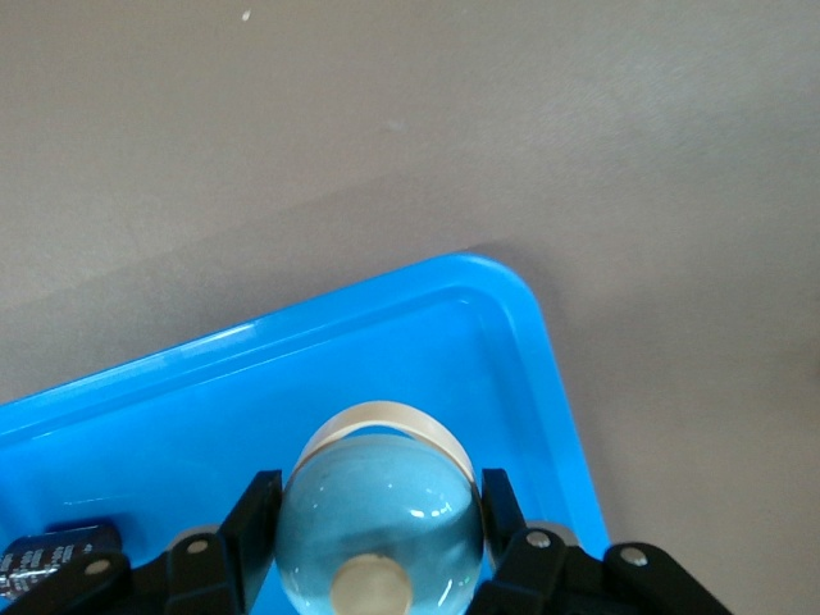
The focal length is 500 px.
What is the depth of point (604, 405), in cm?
25.2
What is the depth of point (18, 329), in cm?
25.3
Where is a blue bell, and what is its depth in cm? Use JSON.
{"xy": [381, 513], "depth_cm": 12.6}
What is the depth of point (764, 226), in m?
0.234
